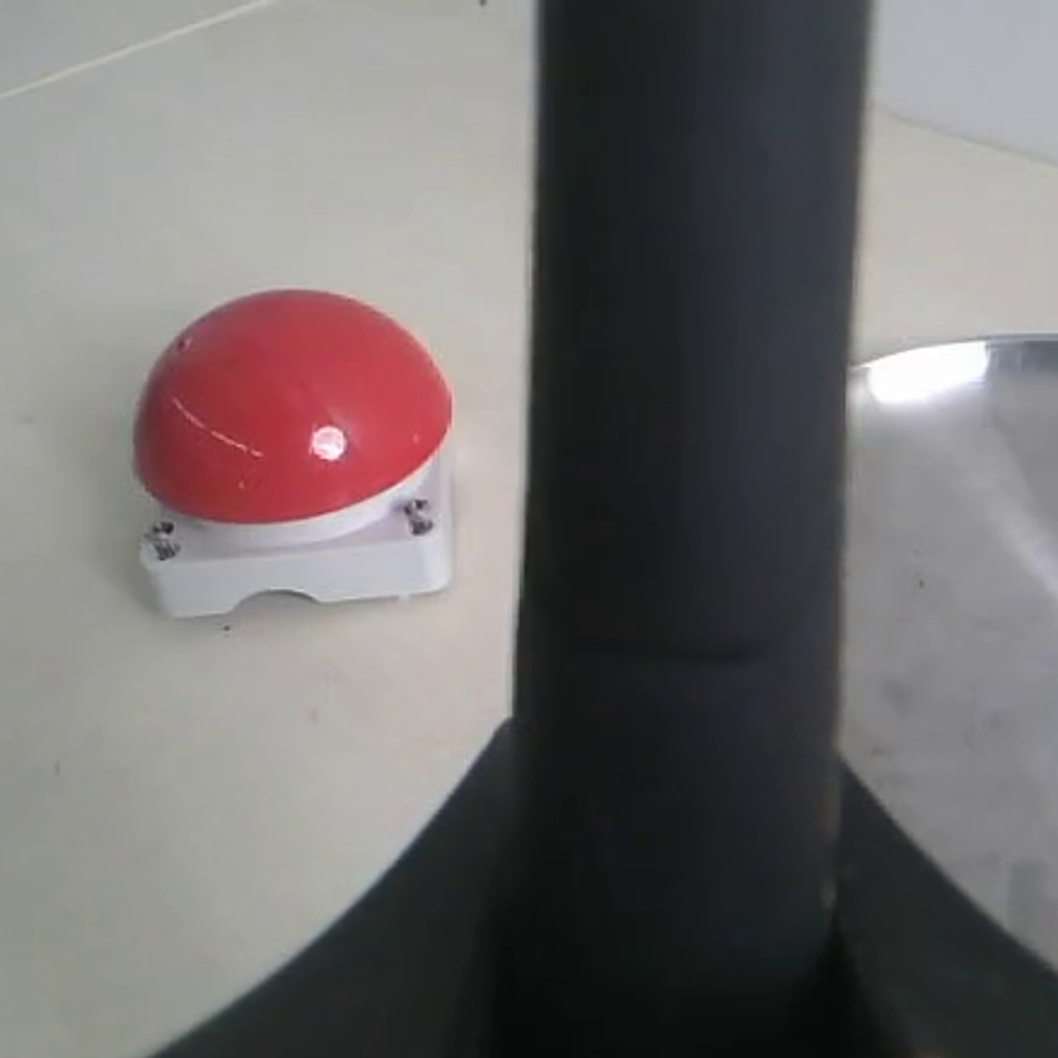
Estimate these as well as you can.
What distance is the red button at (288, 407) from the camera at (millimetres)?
320 millimetres.

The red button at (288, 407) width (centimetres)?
8.4 centimetres.

